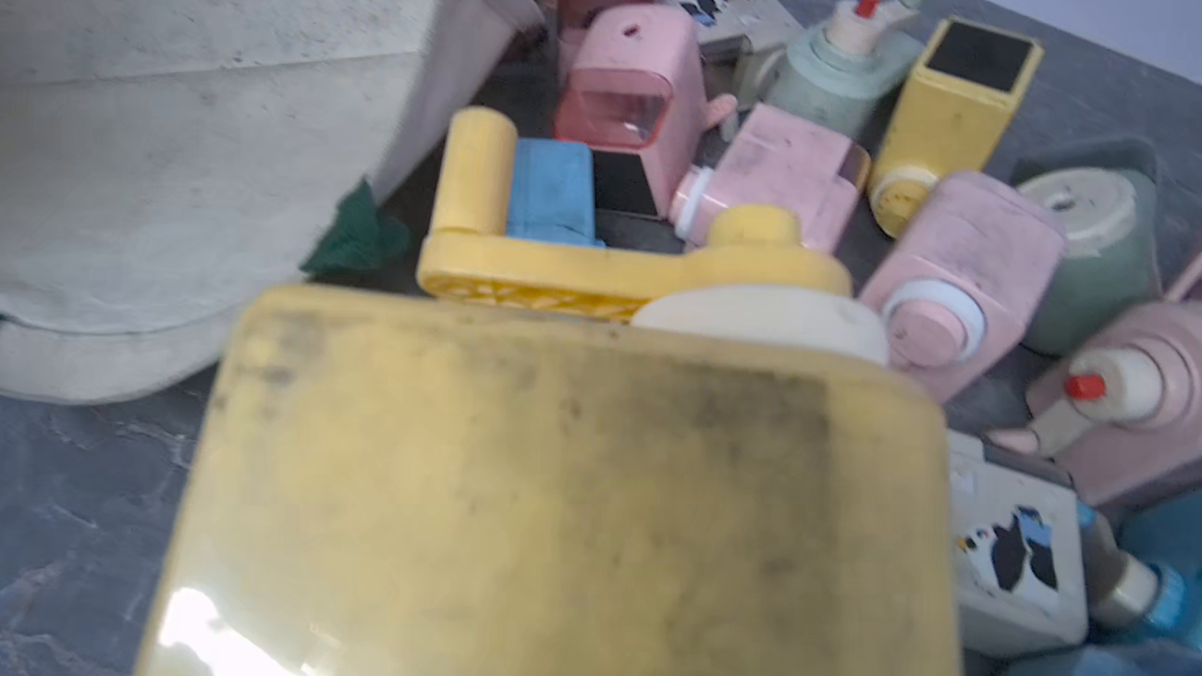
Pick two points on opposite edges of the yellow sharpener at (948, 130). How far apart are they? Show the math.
Real span: about 4.7 cm
Endpoints: (898, 102), (990, 154)
Span in the image = sqrt((990 - 898)^2 + (154 - 102)^2) = 106 px
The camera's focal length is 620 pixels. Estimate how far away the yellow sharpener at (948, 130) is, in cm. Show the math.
Depth = focal length * real span / span in the image = 620 * 4.7 / 106 = 27.5 cm
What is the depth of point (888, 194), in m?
0.32
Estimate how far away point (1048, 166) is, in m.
0.30
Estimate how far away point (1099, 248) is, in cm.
25.8
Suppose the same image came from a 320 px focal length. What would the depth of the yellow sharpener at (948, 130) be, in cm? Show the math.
Depth = focal length * real span / span in the image = 320 * 4.7 / 106 = 14.2 cm
